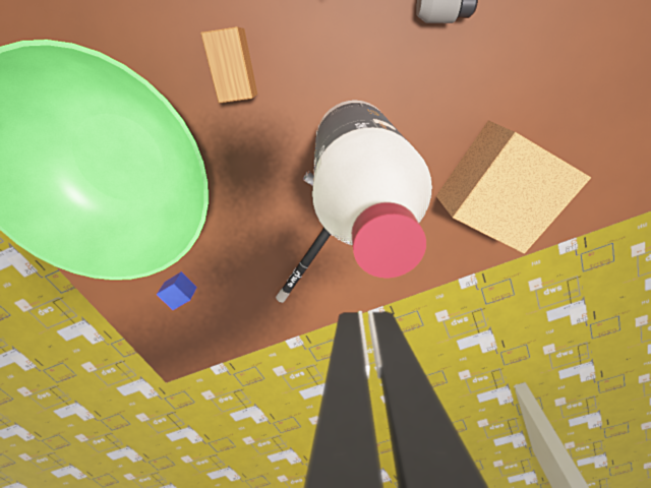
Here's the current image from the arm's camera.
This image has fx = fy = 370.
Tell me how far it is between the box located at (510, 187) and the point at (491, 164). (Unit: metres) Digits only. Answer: 0.026
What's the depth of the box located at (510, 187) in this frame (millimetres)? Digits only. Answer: 292
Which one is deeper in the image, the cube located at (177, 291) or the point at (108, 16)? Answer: cube located at (177, 291)
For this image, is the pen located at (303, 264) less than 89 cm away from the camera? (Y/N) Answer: Y
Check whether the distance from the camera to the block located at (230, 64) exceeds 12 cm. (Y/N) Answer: Y
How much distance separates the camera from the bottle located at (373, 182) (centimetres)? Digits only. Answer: 17.0
